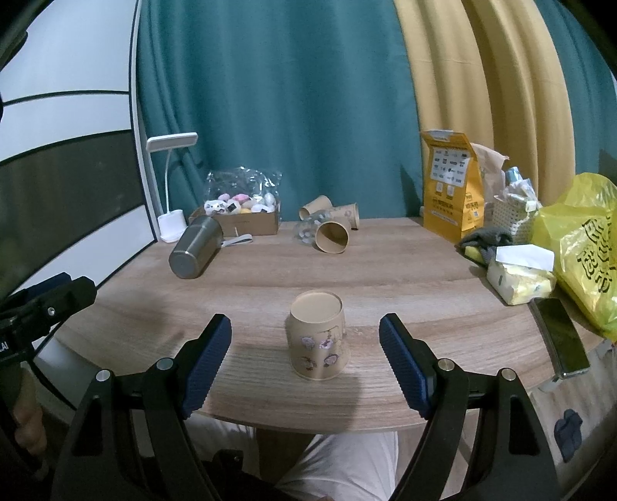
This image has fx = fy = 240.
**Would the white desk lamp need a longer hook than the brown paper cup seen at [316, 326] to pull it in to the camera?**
yes

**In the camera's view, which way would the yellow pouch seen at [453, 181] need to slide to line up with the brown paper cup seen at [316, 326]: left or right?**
left

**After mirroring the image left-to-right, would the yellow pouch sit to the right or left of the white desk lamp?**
left

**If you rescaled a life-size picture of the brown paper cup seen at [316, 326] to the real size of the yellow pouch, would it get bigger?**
yes

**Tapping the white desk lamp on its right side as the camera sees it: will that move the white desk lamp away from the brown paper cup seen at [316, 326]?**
yes

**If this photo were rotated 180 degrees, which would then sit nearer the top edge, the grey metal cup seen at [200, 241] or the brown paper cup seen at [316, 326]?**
the brown paper cup

